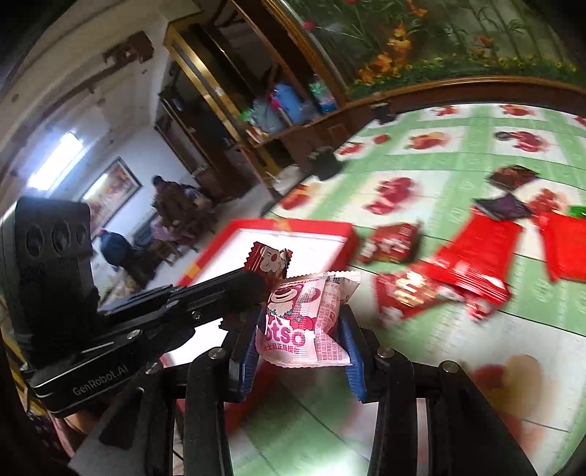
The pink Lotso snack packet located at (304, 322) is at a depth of 3.7 in.
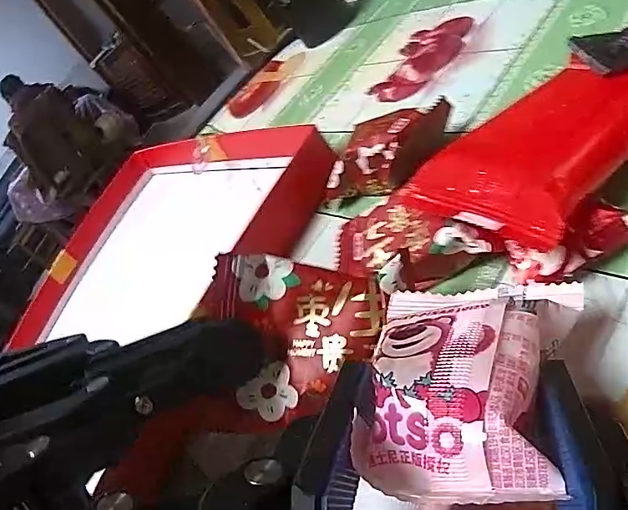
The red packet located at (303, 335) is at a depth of 5.9 in.
